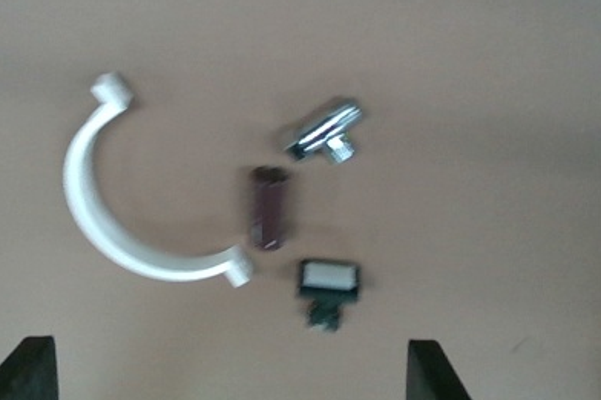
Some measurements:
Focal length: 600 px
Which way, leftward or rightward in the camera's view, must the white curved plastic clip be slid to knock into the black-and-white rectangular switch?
rightward
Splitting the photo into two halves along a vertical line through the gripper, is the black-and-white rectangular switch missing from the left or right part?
left
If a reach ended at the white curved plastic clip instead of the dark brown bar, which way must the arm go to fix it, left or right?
right
